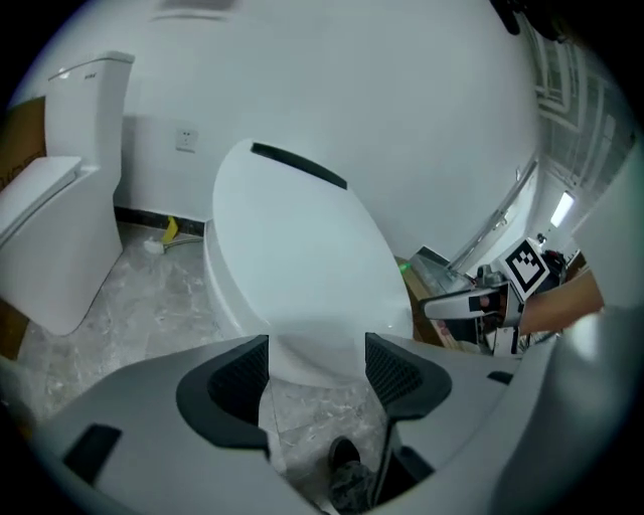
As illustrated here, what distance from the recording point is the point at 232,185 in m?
0.203

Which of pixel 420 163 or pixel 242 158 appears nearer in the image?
pixel 242 158

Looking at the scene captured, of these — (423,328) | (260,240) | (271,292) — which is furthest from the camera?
(423,328)

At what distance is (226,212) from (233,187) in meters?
0.060

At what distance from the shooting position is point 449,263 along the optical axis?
160.9 centimetres

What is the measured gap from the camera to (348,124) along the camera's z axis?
0.482m

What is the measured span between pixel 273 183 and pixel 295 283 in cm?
21.5

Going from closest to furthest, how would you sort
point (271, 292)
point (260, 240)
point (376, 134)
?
1. point (271, 292)
2. point (260, 240)
3. point (376, 134)

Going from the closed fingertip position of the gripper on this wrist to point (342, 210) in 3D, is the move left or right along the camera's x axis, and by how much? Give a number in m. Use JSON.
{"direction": "right", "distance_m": 0.043}

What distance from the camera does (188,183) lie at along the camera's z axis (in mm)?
474

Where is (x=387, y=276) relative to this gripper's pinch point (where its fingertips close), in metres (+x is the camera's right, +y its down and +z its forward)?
(0.092, -0.026, 0.105)

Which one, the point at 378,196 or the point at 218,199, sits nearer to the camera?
the point at 218,199

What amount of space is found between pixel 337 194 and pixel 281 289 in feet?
1.104

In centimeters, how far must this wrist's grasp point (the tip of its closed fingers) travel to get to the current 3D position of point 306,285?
4.5

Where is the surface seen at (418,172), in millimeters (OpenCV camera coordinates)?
(534, -470, 689)

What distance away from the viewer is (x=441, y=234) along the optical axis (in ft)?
3.752

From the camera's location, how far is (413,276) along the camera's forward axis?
107.3cm

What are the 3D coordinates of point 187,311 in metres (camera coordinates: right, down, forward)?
(-0.461, 0.186, 0.411)

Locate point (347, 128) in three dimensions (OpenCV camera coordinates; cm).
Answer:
(10.7, -51.6, 49.2)

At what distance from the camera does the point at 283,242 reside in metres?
0.150

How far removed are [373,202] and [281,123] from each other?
0.582 metres

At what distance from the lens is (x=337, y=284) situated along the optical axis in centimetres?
15.4

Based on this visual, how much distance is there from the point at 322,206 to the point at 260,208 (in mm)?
136

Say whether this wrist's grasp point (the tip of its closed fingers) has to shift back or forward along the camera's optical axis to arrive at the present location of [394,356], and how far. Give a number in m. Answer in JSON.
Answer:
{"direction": "back", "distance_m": 0.047}

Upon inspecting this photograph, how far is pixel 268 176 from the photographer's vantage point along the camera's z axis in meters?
0.265

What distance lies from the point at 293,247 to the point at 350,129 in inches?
24.86

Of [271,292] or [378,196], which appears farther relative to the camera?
[378,196]
